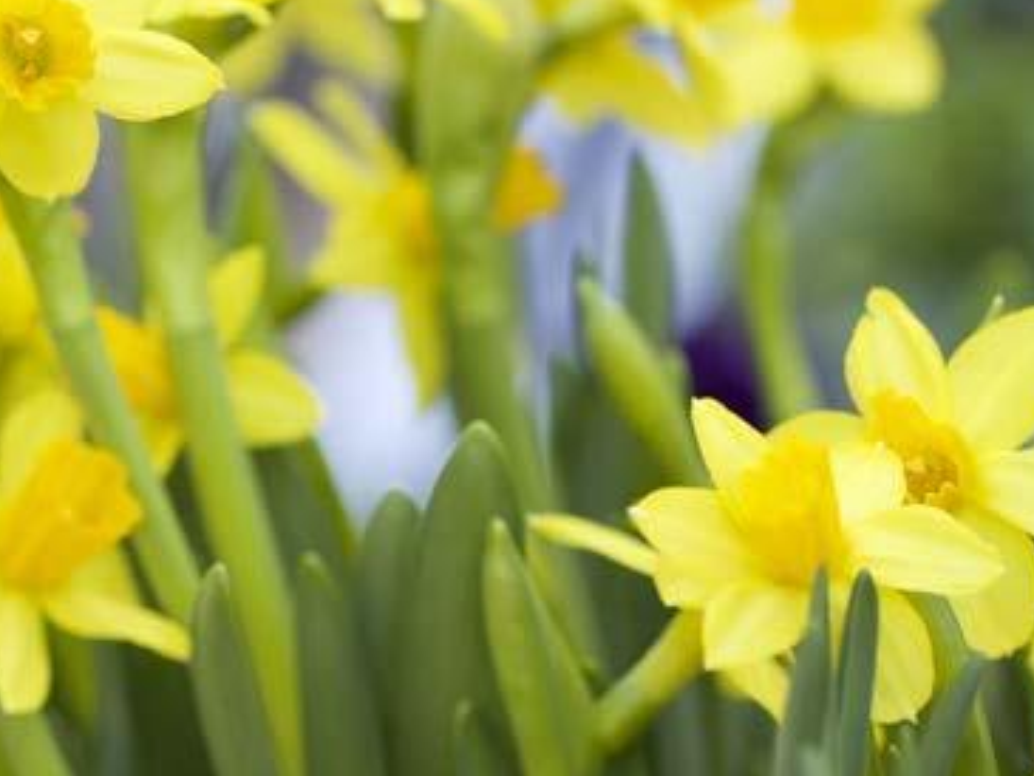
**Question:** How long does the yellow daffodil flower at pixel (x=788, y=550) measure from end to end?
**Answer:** 6.9 cm.

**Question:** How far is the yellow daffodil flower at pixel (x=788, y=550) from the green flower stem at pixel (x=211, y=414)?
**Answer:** 12.4 cm.

